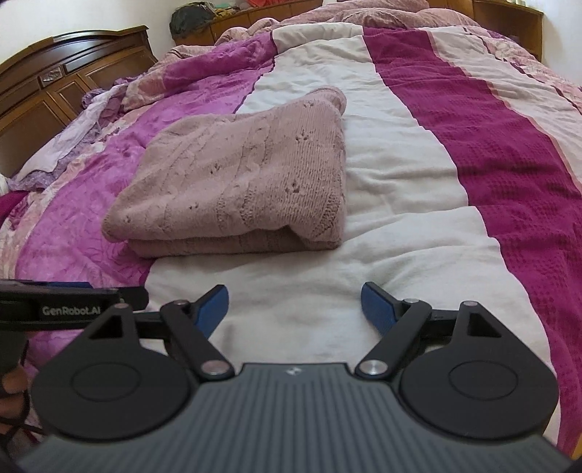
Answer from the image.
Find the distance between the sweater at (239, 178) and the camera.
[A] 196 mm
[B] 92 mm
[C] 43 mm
A
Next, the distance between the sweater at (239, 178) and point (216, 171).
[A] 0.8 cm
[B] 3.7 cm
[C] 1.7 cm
B
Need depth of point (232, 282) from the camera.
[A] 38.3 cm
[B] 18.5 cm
B
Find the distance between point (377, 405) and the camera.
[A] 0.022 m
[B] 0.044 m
B
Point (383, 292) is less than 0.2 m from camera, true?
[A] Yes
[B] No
A
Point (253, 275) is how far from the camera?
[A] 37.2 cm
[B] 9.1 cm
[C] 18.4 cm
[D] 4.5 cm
C
